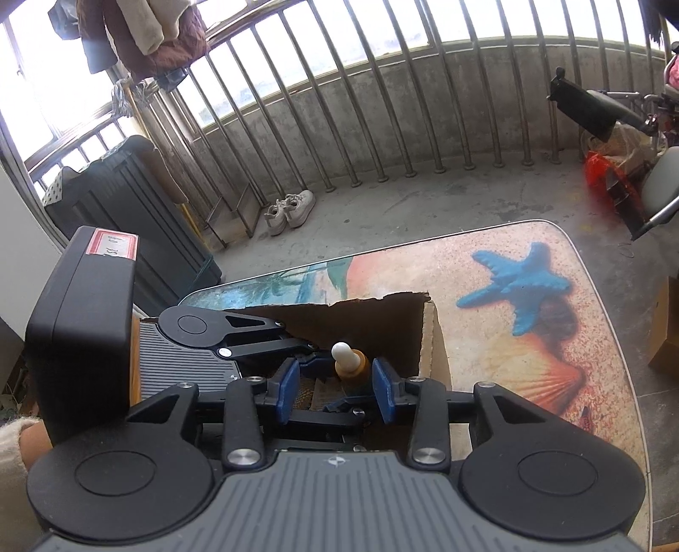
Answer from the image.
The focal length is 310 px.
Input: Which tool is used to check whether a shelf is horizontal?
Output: A spirit level
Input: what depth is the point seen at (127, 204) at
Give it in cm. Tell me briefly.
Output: The depth is 93.1 centimeters.
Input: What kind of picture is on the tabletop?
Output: A beach scene with a starfish and shells
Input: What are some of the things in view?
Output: There is a black gripper, an open cardboard box, a table with a beach picture, a pair of shoes, hanging clothes and a metal railing.
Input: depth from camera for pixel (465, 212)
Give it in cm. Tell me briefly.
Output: The camera is 111.6 centimeters from pixel (465, 212).
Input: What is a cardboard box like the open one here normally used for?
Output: It is normally used to store, pack or carry things.
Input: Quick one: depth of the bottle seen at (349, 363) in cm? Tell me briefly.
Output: Estimated at 17.1 centimeters.
